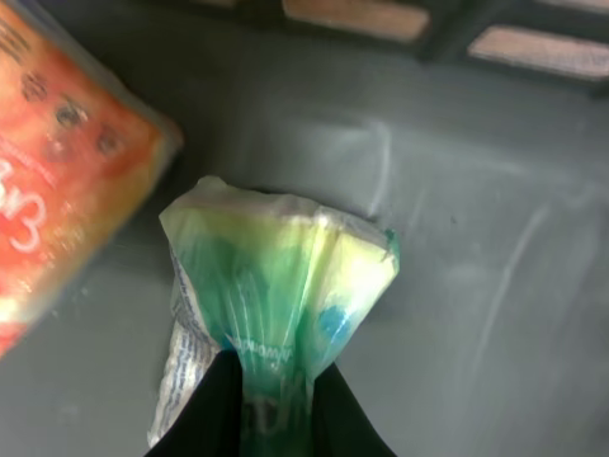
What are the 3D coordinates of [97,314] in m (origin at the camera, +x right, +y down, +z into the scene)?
(-0.060, 0.025, 0.114)

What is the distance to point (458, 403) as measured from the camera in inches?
4.66

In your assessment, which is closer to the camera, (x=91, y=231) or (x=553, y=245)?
(x=91, y=231)

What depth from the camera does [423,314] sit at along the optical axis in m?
0.114

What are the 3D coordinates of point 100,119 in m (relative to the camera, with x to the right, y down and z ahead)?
(-0.041, -0.022, 0.080)

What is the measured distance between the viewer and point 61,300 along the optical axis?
113mm

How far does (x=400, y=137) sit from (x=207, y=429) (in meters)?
0.078

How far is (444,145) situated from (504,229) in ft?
0.088

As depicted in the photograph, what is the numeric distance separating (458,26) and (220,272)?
0.204ft

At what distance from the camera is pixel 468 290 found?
0.368 feet

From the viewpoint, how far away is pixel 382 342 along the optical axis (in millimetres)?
116

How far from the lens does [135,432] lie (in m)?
0.122

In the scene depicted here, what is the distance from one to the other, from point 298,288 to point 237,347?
0.016 meters

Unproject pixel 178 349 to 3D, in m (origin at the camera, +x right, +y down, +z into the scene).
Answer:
(-0.036, 0.034, 0.113)

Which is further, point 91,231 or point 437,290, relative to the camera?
point 437,290

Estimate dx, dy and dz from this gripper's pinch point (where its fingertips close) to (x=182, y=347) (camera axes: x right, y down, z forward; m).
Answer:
(-0.026, -0.001, 0.018)

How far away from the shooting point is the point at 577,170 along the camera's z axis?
104mm

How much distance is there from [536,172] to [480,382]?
58 millimetres

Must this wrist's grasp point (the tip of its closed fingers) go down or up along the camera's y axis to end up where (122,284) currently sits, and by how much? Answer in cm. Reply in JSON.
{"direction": "up", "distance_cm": 1.8}

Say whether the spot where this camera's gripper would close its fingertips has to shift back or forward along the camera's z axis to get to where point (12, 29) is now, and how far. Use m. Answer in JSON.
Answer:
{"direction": "back", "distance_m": 0.022}

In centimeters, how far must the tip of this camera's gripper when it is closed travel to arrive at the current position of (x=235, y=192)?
4.4

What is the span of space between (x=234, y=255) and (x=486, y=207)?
6.6 cm

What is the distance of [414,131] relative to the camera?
103 millimetres

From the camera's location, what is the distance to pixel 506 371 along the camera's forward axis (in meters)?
0.116
